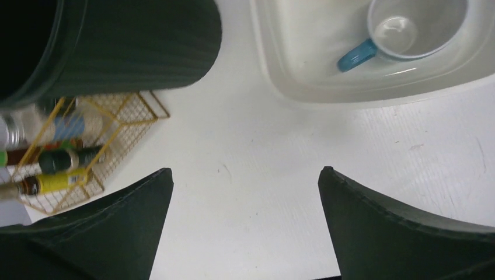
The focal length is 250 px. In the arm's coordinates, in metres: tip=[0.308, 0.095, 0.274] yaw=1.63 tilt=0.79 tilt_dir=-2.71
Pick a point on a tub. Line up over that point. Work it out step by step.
Tub: pixel (315, 76)
Going straight down, the gripper lands at: (304, 128)
Offset right in the picture ≈ 0.014 m
Offset up in the picture ≈ 0.079 m
Picture right, in the arm's axes = (cos(yaw), sin(yaw)) = (cos(1.63), sin(1.63)) = (-0.059, 0.998)
Picture up, in the arm's axes = (-sin(yaw), cos(yaw)) = (-0.998, -0.059)
Move = offset right · picture right + offset up · picture up = 0.014 · (-0.059, 0.998) + 0.079 · (-0.998, -0.059) = (-0.080, 0.009) m
New position = tip + move = (0.308, 0.095) + (-0.080, 0.009) = (0.228, 0.104) m
Distance to move = √((-0.080)² + 0.009²) = 0.081 m
Lined up already (within 0.02 m)? 0.081 ≥ 0.02, so no
